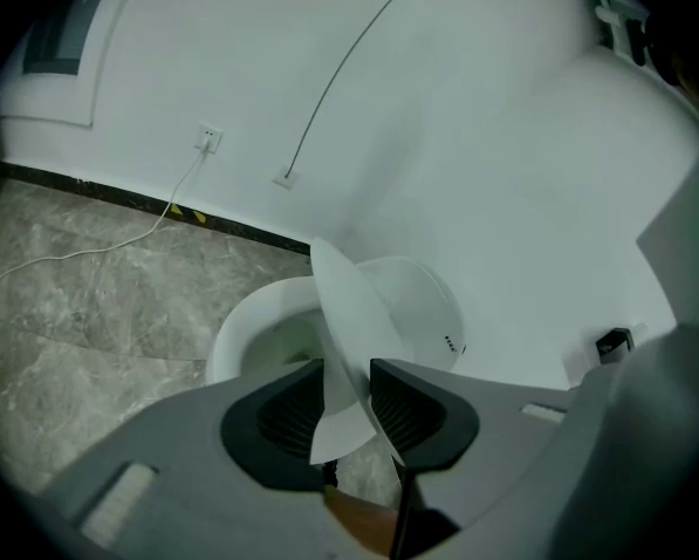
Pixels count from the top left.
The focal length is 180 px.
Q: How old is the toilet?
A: The photo can't show how old the toilet is.
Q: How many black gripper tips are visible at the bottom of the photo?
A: There are two black gripper tips.
Q: Camera distance of the toilet lid @ x=349, y=319 (inches)? Digits only.
A: 4.8
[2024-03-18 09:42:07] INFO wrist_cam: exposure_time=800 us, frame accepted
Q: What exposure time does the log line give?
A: 800 us
Q: Guess how far the bowl @ x=249, y=329 is from the lens. Report lengths in inches. Digits only.
A: 10.4
Q: Compared with pixel x=211, y=176, is pixel x=440, y=375 farther from the camera? (yes/no)
A: No.
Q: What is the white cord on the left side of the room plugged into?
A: The white cord is plugged into an outlet on the wall.
Q: I want to know how far pixel x=264, y=198 is from the camera. Report lengths in inches. Digits only.
A: 28.5
